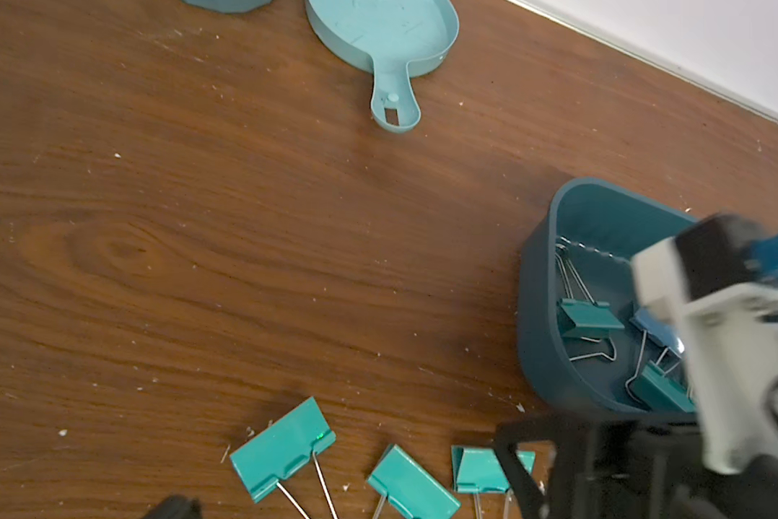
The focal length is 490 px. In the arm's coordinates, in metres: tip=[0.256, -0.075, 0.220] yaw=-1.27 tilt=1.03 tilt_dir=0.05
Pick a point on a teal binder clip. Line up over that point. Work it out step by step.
Teal binder clip: at (271, 458)
Going straight down, the gripper lands at: (281, 512)
Offset right in the picture ≈ -0.012 m
Offset up in the picture ≈ 0.023 m
Picture right, in the arm's axes = (cos(yaw), sin(yaw)) = (cos(-1.27), sin(-1.27)) = (0.296, -0.955)
Picture up, in the arm's axes = (-sin(yaw), cos(yaw)) = (0.955, 0.296)
Move = offset right × picture right + offset up × picture up = -0.012 × (0.296, -0.955) + 0.023 × (0.955, 0.296) = (0.018, 0.018) m
New position = tip + move = (0.256, -0.075) + (0.018, 0.018) = (0.274, -0.057) m
Length of the move = √(0.018² + 0.018²) = 0.025 m
Already lined up (within 0.02 m)? 0.025 ≥ 0.02, so no
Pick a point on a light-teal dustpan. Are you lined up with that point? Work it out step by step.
Light-teal dustpan: at (386, 24)
Going straight down, the gripper lands at: (281, 512)
Offset right in the picture ≈ 0.041 m
Offset up in the picture ≈ 0.364 m
Picture right, in the arm's axes = (cos(yaw), sin(yaw)) = (cos(-1.27), sin(-1.27)) = (0.296, -0.955)
Picture up, in the arm's axes = (-sin(yaw), cos(yaw)) = (0.955, 0.296)
Move = offset right × picture right + offset up × picture up = 0.041 × (0.296, -0.955) + 0.364 × (0.955, 0.296) = (0.360, 0.069) m
New position = tip + move = (0.256, -0.075) + (0.360, 0.069) = (0.616, -0.006) m
Length of the move = √(0.360² + 0.069²) = 0.367 m
Lined up (within 0.02 m)? 0.367 ≥ 0.02, so no
